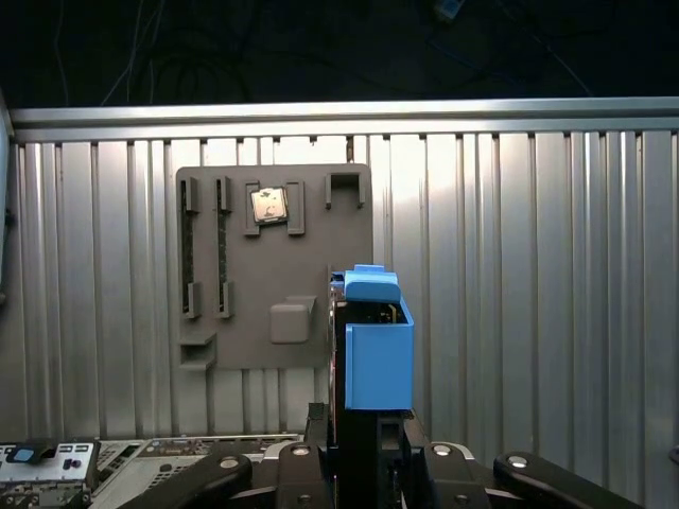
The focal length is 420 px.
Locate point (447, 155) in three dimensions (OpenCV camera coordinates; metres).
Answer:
(0.117, -0.114, 0.457)

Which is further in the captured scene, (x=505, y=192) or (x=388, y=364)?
(x=505, y=192)

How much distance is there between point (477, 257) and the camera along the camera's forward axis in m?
0.459

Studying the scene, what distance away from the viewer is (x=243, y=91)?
126.2 cm

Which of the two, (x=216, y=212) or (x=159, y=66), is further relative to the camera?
(x=159, y=66)

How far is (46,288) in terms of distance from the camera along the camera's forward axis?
0.454 metres

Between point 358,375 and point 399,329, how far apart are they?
0.017 meters

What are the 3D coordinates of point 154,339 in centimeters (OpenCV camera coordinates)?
(-20.2, 8.7, 45.6)

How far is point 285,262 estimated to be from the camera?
447 mm

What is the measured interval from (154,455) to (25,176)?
1.076 feet

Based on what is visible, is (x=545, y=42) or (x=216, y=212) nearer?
(x=216, y=212)

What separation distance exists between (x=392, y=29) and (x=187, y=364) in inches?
47.81

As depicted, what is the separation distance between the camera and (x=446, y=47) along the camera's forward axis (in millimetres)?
1272

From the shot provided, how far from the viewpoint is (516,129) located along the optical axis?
1.492ft

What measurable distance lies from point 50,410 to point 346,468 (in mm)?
476

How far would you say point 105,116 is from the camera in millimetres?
451

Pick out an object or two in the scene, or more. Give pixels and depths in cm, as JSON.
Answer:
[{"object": "small square silver chip", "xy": [268, 205], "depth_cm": 43.4}, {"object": "grey plastic fixture plate", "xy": [244, 319], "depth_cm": 44.9}]

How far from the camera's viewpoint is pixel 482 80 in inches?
50.22
